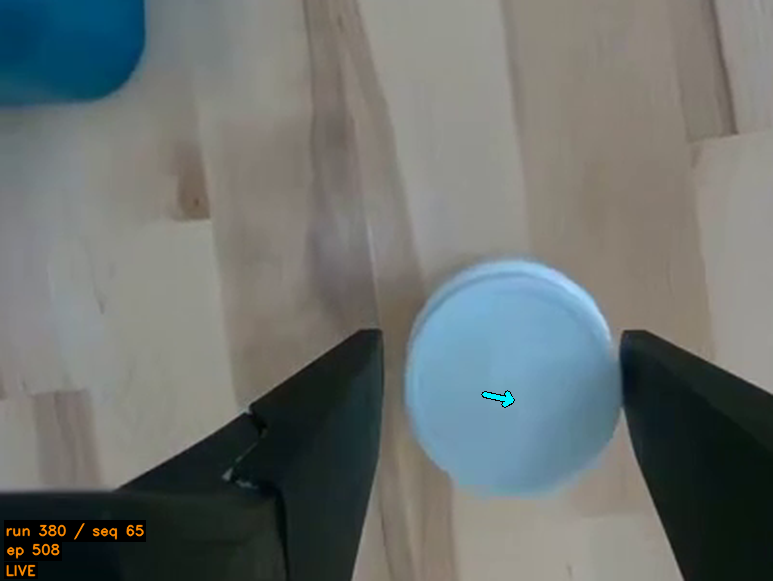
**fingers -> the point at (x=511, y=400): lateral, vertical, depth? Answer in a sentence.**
The move is 0.1 centimeters left, 0.1 centimeters down and 0.9 centimeters back.

